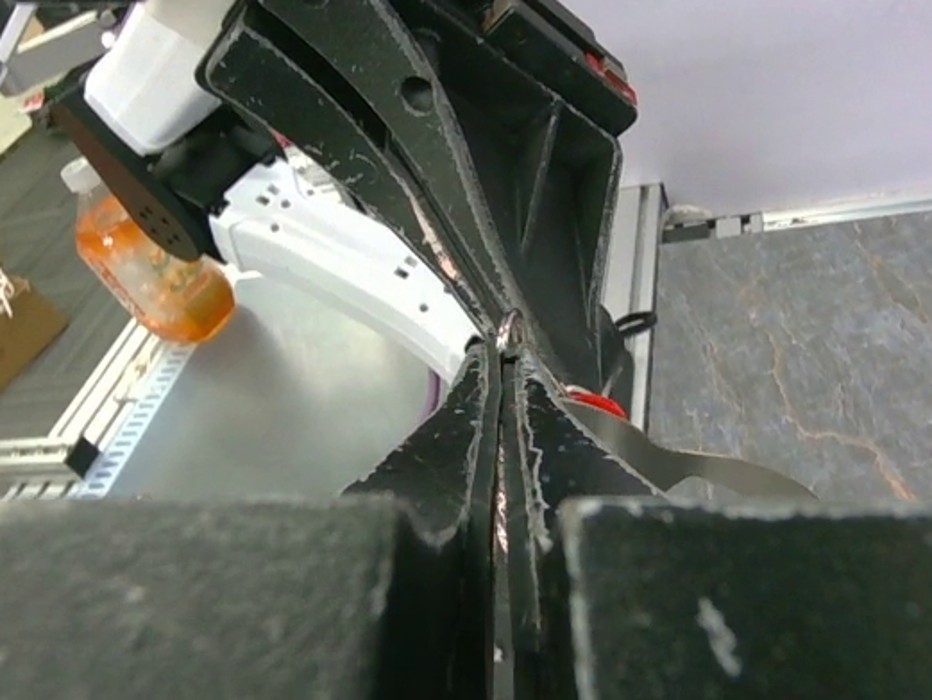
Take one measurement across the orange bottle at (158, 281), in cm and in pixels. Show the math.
Real size ≈ 16.5 cm
Opposite edges: (75, 226), (224, 325)
Size in the image = sqrt((224 - 75)^2 + (325 - 226)^2) = 179 px
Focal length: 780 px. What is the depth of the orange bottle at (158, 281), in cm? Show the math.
Depth = focal length * real size / size in the image = 780 * 16.5 / 179 = 71.9 cm
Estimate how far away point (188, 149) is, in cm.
48.1
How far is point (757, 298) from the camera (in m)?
0.595
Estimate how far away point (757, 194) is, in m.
0.723
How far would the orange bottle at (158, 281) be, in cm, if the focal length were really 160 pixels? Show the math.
Depth = focal length * real size / size in the image = 160 * 16.5 / 179 = 14.7 cm
